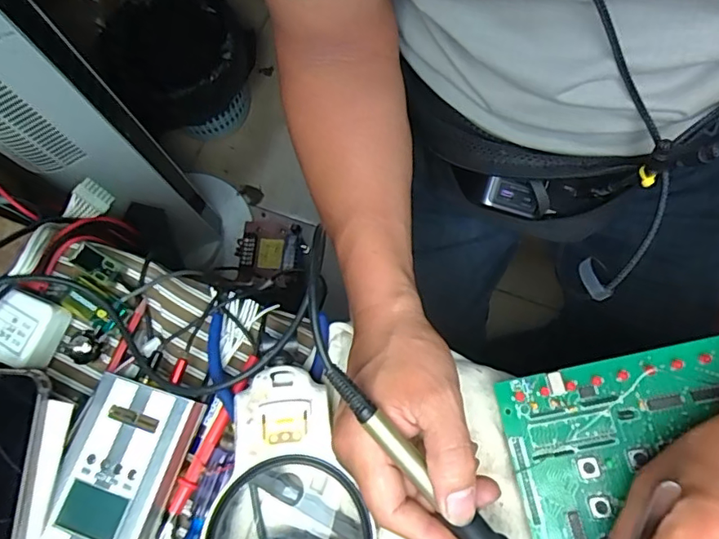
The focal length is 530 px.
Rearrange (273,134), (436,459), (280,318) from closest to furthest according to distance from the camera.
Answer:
(436,459)
(280,318)
(273,134)

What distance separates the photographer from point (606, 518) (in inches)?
12.30

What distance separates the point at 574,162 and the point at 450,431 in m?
0.234

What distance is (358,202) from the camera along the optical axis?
358mm

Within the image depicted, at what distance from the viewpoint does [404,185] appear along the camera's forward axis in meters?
0.381

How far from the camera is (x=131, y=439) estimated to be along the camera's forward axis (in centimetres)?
34.2

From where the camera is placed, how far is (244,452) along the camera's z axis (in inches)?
12.68

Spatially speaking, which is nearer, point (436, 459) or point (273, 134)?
point (436, 459)

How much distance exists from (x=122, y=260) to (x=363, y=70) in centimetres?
23.5

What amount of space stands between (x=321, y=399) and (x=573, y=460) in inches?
6.28

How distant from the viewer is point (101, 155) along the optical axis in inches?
28.08

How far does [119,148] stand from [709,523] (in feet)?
2.465

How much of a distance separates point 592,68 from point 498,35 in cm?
6.6

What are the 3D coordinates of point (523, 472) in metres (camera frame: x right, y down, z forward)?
(0.103, 0.126, 0.333)

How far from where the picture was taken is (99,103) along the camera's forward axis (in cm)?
62.7

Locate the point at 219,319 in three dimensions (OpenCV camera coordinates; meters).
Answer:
(-0.098, 0.035, 0.379)

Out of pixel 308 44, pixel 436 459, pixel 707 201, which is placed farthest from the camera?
pixel 707 201

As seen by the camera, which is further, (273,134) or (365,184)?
(273,134)

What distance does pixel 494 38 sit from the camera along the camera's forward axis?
35.0 centimetres

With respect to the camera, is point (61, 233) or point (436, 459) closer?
point (436, 459)

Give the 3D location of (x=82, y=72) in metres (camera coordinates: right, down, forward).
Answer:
(-0.310, -0.223, 0.596)

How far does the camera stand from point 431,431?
27.8 cm

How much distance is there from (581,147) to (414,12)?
17.0 cm
